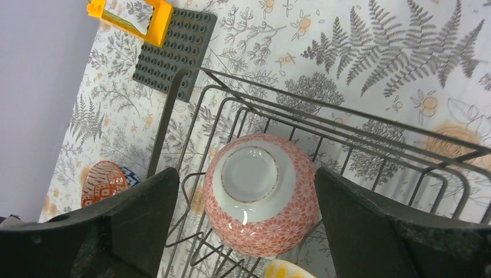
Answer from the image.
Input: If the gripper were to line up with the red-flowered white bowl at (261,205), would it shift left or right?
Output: right
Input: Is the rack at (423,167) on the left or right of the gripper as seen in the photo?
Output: right
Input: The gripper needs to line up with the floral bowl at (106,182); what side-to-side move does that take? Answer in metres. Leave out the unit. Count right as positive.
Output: -0.227
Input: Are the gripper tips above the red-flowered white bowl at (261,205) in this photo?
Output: yes
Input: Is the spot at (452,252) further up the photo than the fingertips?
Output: no
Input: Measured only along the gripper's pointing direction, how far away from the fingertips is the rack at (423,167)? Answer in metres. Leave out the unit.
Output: 0.045
